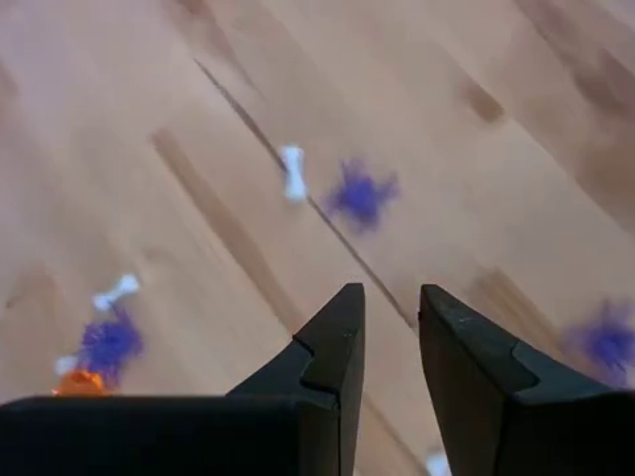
Identify whether the white bone at x=126, y=286 is left or right of the gripper in the image. Reply in plain English.

It's left for the white bone at x=126, y=286.

How far forward, along the gripper's axis, is the purple spider at x=360, y=196 from the tips of the jaws, in centimeters? Reply in plain English.

8.4 centimetres from the fingertips.

How far must you still advance to be level with the white bone at x=126, y=286, in centimeters? Reply in plain English.

Still 9.1 centimetres.

